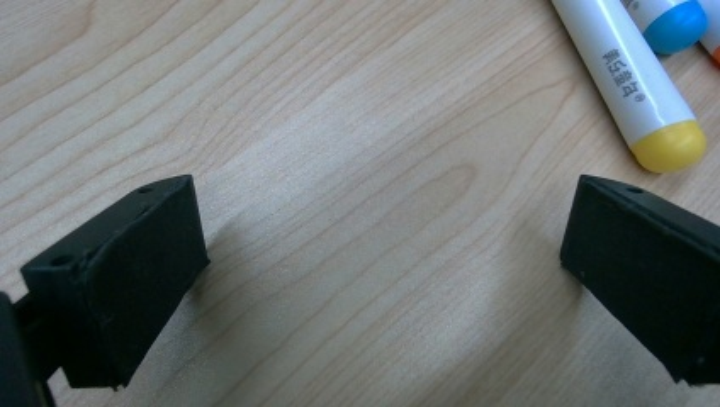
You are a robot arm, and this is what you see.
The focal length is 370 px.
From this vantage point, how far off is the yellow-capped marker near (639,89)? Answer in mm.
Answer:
101 mm
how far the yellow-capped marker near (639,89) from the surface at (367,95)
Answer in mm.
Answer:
76 mm
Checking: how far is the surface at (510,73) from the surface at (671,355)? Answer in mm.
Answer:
88 mm
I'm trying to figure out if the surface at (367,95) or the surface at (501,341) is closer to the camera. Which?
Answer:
The surface at (501,341)
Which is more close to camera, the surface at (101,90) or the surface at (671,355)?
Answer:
The surface at (671,355)
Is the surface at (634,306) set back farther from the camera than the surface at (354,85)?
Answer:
No
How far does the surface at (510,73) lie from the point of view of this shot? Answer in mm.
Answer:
118 mm
